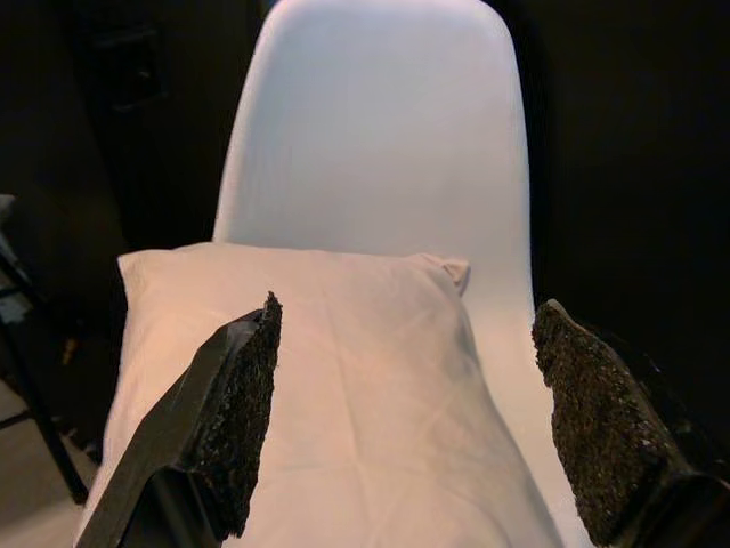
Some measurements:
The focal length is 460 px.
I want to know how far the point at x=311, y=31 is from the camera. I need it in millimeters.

453 mm

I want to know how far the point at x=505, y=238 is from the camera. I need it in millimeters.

533 mm

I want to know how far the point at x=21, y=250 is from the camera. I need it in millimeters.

839 mm

